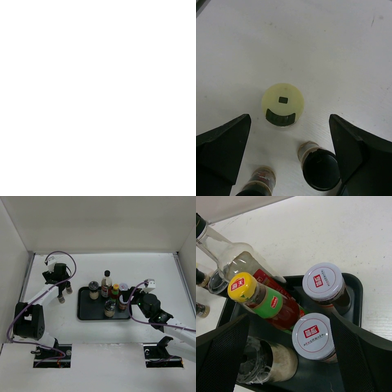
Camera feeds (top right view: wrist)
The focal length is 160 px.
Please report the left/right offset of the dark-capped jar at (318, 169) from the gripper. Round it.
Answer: Probably 3cm to the right.
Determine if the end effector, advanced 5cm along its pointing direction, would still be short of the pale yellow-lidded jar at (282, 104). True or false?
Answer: false
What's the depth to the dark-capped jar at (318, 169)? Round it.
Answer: Maybe 16cm.
